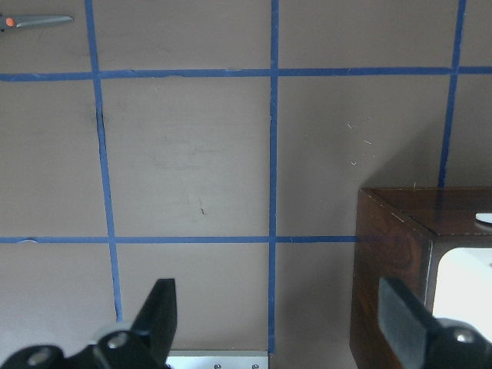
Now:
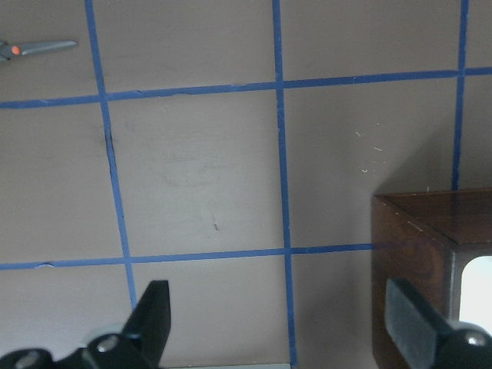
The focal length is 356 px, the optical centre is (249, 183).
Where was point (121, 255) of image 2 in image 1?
[105, 235]
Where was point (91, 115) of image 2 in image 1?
[84, 92]
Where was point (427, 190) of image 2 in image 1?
[413, 186]
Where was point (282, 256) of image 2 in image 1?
[266, 244]
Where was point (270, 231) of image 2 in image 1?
[256, 218]
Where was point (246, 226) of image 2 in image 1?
[232, 212]
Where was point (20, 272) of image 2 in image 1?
[3, 246]
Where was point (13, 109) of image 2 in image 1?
[5, 81]
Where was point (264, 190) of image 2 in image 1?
[253, 177]
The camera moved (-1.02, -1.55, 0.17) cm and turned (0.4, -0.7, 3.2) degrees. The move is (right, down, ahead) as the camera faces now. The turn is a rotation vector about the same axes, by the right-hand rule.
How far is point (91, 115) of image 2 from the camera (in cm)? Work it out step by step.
In image 1: (84, 92)
Lens distortion: small
Without the rotation = (84, 92) rotated by (-0.4, 0.7, -3.2) degrees = (85, 104)
Disparity in y = 104 - 115 = -11 px
Pixels from centre = 104 - 183 = -79 px
Depth = (focal length * move down - pixels from centre * move ahead) / disparity = (356 * (-1.55) - (-79) * 0.17) / (-11) = (-551.8 - (-13.43)) / (-11) = -538.37 / (-11) = 48.9 cm
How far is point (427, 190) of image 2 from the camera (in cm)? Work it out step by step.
In image 1: (413, 186)
Lens distortion: small
Without the rotation = (413, 186) rotated by (-0.4, 0.7, -3.2) degrees = (418, 179)
Disparity in y = 179 - 190 = -11 px
Pixels from centre = 179 - 183 = -4 px
Depth = (focal length * move down - pixels from centre * move ahead) / disparity = (356 * (-1.55) - (-4) * 0.17) / (-11) = (-551.8 - (-0.68)) / (-11) = -551.12 / (-11) = 50.1 cm
